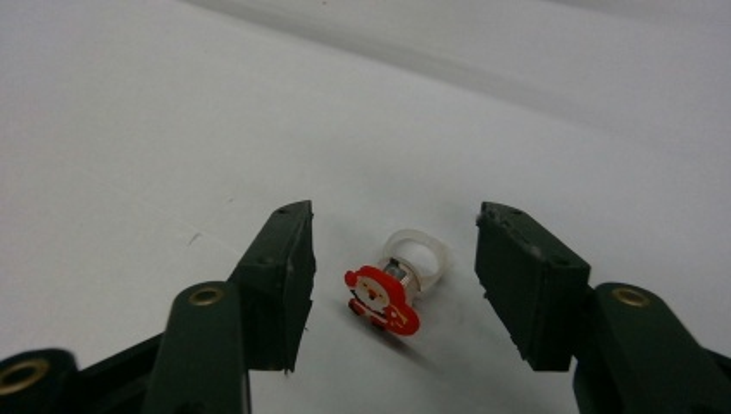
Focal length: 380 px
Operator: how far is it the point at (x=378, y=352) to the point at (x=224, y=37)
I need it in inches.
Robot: Straight line: 6.7 in.
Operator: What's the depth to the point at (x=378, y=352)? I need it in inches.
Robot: The depth is 4.4 in.
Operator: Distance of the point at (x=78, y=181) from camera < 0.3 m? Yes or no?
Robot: Yes.
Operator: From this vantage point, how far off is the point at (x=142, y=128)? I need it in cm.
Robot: Depth: 16.7 cm.
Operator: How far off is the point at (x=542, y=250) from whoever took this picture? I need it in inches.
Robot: About 2.7 in from the camera.
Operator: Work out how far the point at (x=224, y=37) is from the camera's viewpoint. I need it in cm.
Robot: It's 19.2 cm away.
